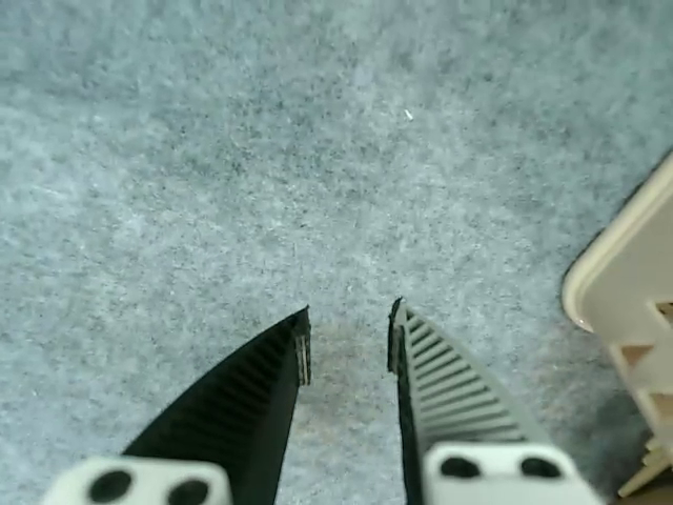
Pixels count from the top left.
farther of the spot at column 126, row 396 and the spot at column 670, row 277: spot at column 126, row 396
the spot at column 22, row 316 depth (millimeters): 163
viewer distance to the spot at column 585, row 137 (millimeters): 123
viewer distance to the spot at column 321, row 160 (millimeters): 129
